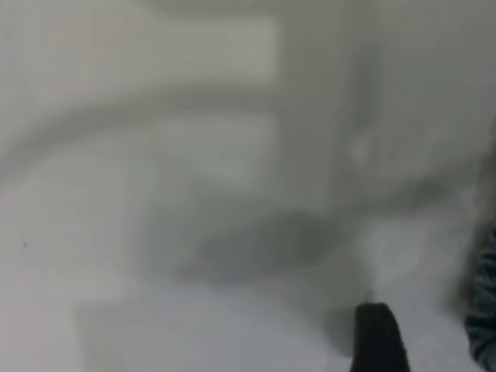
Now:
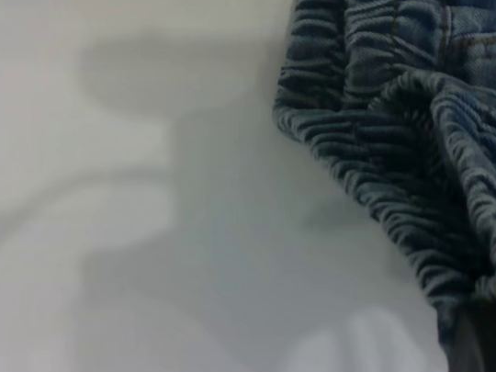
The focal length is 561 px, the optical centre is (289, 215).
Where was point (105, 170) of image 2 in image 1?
out of view
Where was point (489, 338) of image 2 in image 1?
on the gripper
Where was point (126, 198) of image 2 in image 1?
out of view
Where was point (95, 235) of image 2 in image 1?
out of view
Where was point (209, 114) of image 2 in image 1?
out of view
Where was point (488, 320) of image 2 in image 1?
on the gripper
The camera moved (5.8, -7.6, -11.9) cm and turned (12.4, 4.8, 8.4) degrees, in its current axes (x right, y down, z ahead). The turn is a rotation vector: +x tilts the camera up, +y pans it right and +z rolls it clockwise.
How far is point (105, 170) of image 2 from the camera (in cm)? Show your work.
In image 1: out of view, so can't triangulate
Estimated depth ~ 30.4 cm
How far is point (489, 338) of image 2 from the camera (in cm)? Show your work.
In image 1: it moves with the camera, so can't triangulate
Estimated depth ~ 10.7 cm
